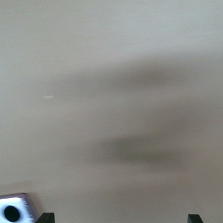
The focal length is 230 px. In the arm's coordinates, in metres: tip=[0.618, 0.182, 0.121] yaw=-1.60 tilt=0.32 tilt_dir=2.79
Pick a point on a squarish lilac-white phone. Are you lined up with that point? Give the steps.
Squarish lilac-white phone: at (7, 216)
Going straight down, the gripper lands at: (138, 143)
Offset right in the picture ≈ -0.196 m
Offset up in the picture ≈ -0.117 m
Picture right, in the arm's axes = (cos(yaw), sin(yaw)) = (cos(-1.60), sin(-1.60)) = (-0.029, -1.000)
Picture up, in the arm's axes = (-sin(yaw), cos(yaw)) = (1.000, -0.029)
Move = offset right * picture right + offset up * picture up = -0.196 * (-0.029, -1.000) + (-0.117) * (1.000, -0.029) = (-0.111, 0.199) m
New position = tip + move = (0.618, 0.182) + (-0.111, 0.199) = (0.507, 0.381) m
Distance to move = sqrt((-0.111)^2 + 0.199^2) = 0.228 m
Lined up (within 0.02 m)? 0.228 >= 0.02, so no
